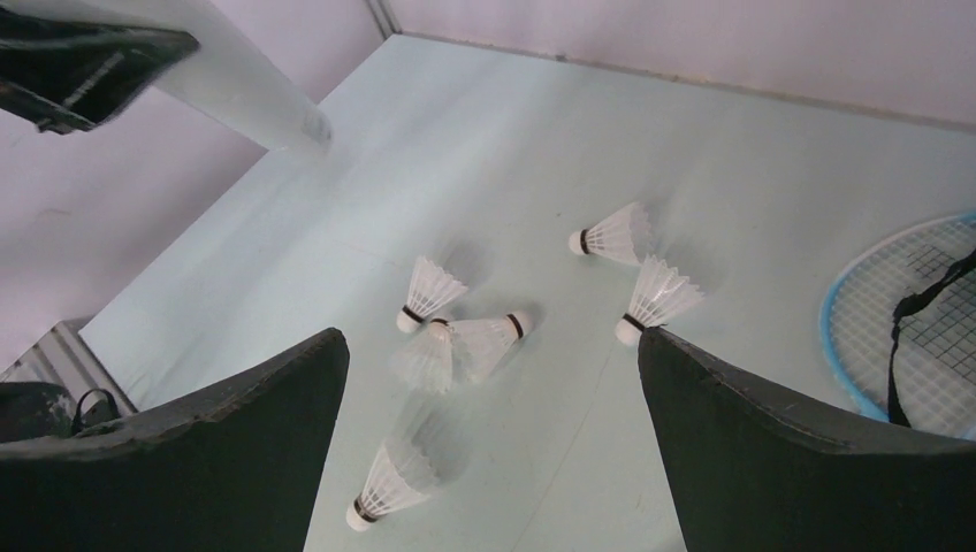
Q: Left or right of the gripper: the black strap seen at (916,301)?
A: right
Q: How far across, left or right, is the white shuttlecock seen at (665,296) from the jaws?
A: right: 6.0 in
Q: How far past the fingertips, in the pointing direction, is the black strap seen at (916,301)?
A: 5.9 in
